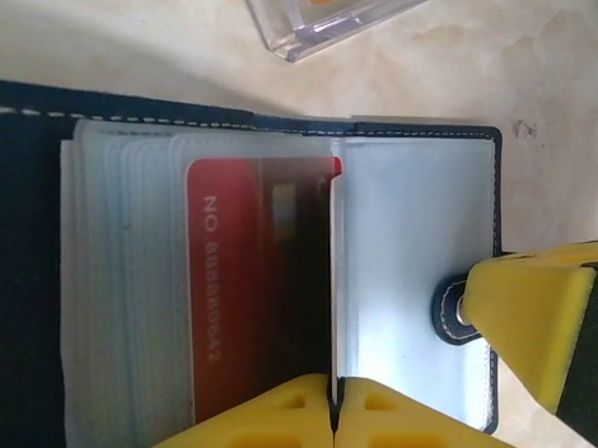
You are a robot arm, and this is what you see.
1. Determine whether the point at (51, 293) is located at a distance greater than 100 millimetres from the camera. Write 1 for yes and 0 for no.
0
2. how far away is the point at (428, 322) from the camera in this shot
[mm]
About 145 millimetres from the camera.
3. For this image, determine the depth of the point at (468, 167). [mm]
Its depth is about 149 millimetres.
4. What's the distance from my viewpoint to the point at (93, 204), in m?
It's 0.080 metres away.
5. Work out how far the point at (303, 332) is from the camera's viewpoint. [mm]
About 104 millimetres from the camera.
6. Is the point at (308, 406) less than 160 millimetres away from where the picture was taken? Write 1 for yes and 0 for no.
1
